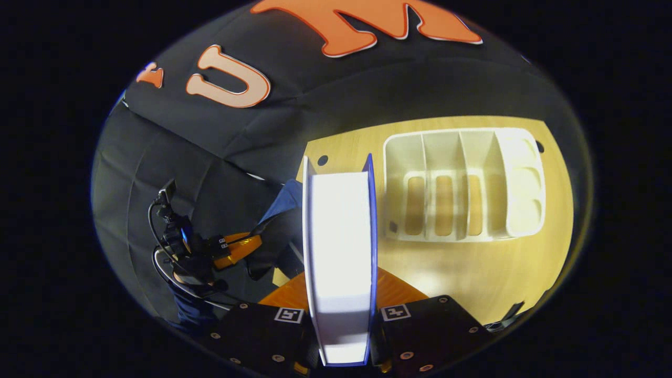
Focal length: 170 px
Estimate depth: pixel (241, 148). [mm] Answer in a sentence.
Seen from the camera, pixel (241, 148) lies at a depth of 696 millimeters.
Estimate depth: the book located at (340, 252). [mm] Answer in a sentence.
Seen from the camera, the book located at (340, 252) lies at a depth of 99 millimeters.
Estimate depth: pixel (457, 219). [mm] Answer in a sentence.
Seen from the camera, pixel (457, 219) lies at a depth of 352 millimeters.
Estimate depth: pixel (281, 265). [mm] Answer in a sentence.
Seen from the camera, pixel (281, 265) lies at a depth of 558 millimeters.
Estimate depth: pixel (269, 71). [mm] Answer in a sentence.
Seen from the camera, pixel (269, 71) lies at a depth of 288 millimeters.
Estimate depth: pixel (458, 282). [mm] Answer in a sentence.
Seen from the camera, pixel (458, 282) lies at a depth of 294 millimeters.
